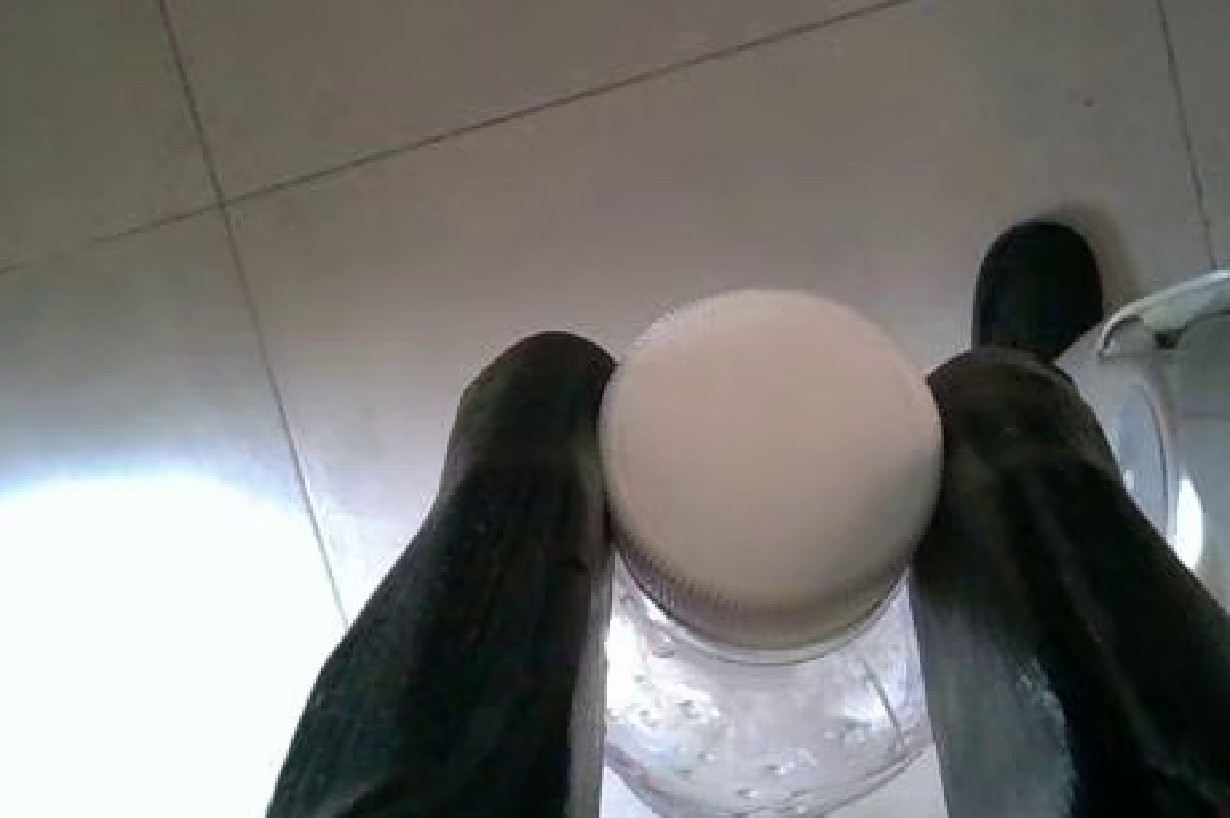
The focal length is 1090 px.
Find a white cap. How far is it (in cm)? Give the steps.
Position in the image: (771, 429)
Opposite edges: (770, 292), (770, 648)
Size in the image = 648 - 292 = 356 px
True size: about 3.0 cm
Depth = focal length * true size / size in the image = 1090 * 3.0 / 356 = 9.2 cm
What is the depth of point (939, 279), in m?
0.631
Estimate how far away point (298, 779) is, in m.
0.060
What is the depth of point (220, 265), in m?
0.718
